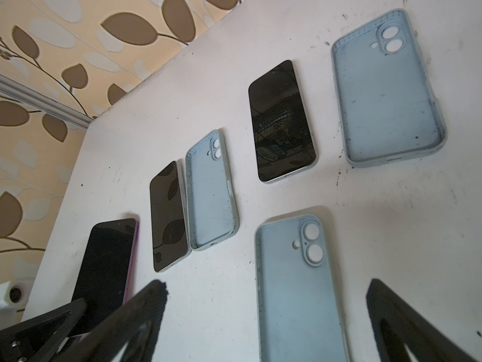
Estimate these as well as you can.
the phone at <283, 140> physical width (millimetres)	70
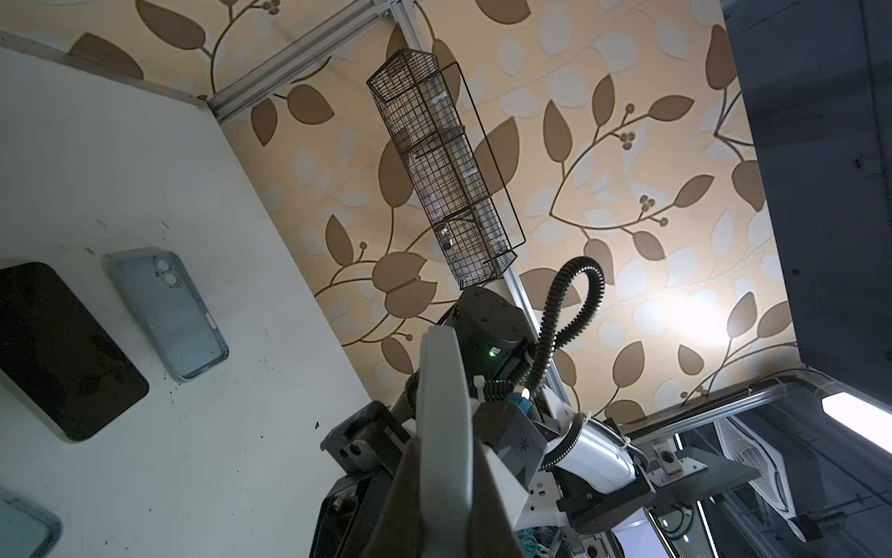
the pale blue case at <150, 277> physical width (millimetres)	75
